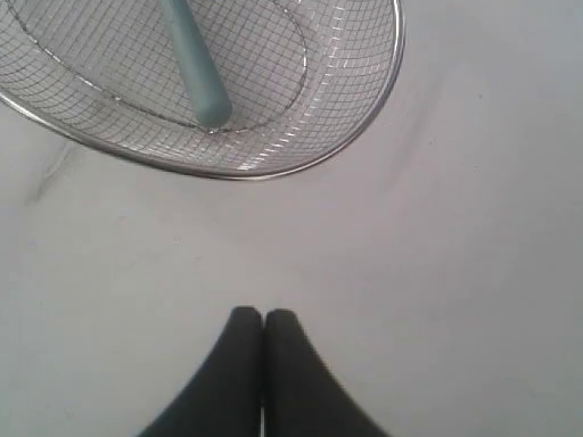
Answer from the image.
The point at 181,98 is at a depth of 367 mm.
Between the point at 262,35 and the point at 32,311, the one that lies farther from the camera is the point at 262,35.
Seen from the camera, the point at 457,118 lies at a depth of 398 mm.
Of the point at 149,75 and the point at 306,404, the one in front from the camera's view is the point at 306,404.
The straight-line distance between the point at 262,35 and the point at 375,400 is 250 mm.
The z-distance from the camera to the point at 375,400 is 357 mm.
